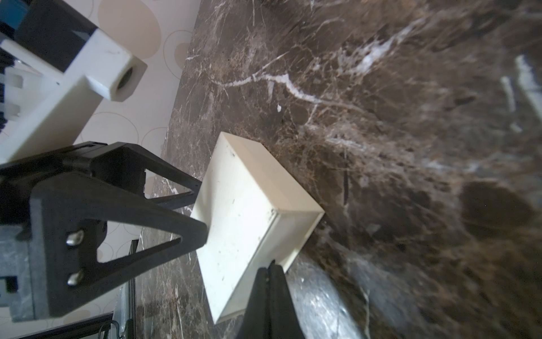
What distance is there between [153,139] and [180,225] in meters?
0.46

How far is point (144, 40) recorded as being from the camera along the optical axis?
0.41 m

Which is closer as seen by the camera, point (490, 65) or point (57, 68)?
point (490, 65)

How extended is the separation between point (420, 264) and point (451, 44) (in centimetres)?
8.1

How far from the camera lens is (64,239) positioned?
8.9 centimetres

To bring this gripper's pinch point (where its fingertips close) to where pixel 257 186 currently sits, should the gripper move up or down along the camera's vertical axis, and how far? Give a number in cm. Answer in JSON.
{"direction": "up", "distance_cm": 4.2}

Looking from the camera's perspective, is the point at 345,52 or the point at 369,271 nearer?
the point at 369,271

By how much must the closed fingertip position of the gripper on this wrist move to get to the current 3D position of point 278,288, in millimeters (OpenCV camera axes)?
(3, -6, -19)

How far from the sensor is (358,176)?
9.5cm

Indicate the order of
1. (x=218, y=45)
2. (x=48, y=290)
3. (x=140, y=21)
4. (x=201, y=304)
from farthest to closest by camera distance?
(x=140, y=21), (x=218, y=45), (x=201, y=304), (x=48, y=290)

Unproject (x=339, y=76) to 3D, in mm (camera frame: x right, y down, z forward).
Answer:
(41, -51, 112)

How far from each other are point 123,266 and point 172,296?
0.642ft

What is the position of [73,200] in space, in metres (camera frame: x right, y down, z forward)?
(-0.091, 0.014, 0.087)

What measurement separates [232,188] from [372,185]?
0.242 ft

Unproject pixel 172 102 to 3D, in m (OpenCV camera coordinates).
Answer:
(-0.248, -0.155, 0.479)

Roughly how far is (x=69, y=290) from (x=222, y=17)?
0.32 metres

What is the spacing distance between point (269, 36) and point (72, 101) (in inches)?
5.98

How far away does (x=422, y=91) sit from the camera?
3.15 inches

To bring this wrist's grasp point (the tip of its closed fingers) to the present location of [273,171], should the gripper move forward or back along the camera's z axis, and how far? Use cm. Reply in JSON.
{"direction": "forward", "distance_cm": 2.4}

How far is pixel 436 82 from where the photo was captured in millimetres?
77

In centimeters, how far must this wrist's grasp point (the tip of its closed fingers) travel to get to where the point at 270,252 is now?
1.1

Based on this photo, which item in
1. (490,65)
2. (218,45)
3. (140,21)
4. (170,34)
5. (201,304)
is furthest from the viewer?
(170,34)

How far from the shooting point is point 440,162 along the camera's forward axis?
0.07 metres

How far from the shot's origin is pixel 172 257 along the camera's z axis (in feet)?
0.40

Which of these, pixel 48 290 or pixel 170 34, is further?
pixel 170 34

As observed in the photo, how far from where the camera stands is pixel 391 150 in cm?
8.6

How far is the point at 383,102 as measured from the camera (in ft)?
0.30
